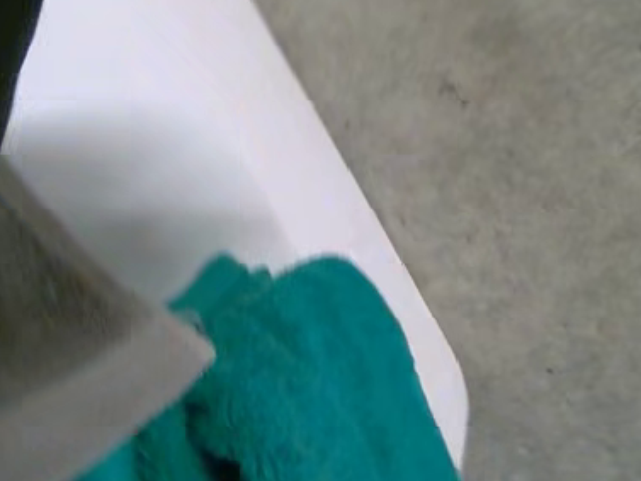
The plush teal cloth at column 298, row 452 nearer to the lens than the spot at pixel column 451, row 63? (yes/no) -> yes
